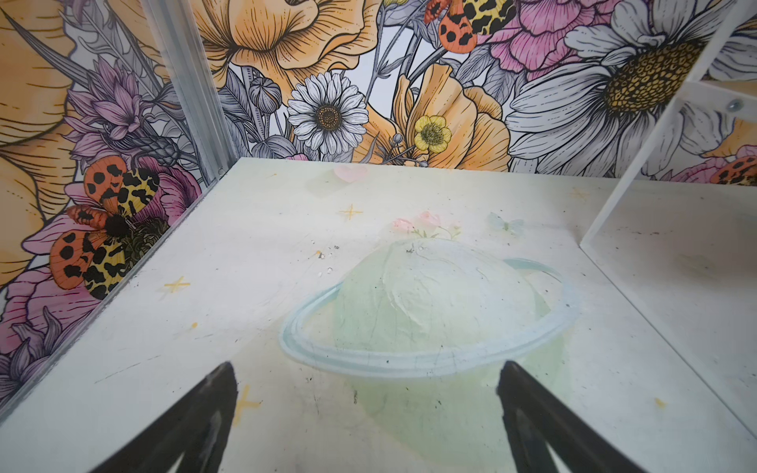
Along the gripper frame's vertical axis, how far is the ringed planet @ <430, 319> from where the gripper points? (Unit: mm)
85 mm down
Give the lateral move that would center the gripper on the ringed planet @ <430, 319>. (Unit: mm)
55 mm to the right
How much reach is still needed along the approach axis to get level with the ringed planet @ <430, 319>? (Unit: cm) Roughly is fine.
11 cm
